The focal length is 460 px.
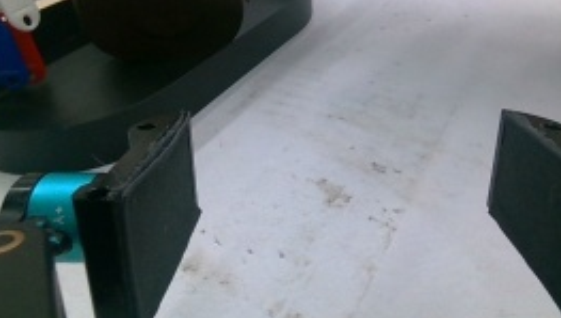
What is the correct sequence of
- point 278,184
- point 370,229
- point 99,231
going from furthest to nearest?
point 278,184 → point 370,229 → point 99,231

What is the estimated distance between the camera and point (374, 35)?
14.01 inches

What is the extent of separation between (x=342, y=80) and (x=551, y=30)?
0.185 meters

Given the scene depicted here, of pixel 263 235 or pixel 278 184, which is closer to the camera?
pixel 263 235

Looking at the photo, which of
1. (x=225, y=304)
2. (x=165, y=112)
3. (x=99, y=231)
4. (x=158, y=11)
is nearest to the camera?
(x=99, y=231)

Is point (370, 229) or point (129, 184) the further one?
point (370, 229)

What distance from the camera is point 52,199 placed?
0.269ft

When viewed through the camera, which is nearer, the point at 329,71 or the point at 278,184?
the point at 278,184

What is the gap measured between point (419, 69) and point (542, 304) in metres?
0.180

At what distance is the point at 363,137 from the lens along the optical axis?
10.36 inches

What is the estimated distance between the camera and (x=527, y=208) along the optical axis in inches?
3.68

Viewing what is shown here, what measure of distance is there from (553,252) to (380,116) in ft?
0.649

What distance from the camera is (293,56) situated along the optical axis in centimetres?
33.6

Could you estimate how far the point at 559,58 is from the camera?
320 mm

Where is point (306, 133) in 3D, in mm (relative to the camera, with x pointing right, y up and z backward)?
(15, 15, -268)

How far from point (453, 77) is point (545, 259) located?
0.788 feet

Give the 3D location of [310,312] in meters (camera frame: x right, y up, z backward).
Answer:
(0.012, -0.060, -0.185)

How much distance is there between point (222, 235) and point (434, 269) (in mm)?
94

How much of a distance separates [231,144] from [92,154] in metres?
0.073

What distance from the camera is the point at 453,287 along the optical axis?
0.620ft

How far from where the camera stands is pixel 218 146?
0.264 m

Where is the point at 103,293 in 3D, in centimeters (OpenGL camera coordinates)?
(-2.8, -2.2, -7.7)

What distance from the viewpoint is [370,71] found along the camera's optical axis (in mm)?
315
